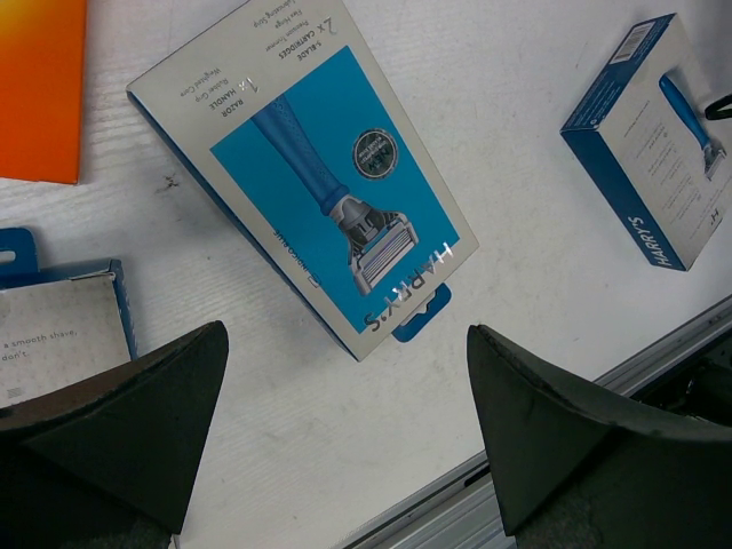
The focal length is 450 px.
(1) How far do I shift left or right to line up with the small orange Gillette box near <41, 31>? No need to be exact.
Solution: left 13cm
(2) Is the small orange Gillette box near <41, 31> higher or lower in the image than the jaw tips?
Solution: higher
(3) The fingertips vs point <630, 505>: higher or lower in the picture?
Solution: higher
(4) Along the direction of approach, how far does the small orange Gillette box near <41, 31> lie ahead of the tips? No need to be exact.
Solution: about 11cm
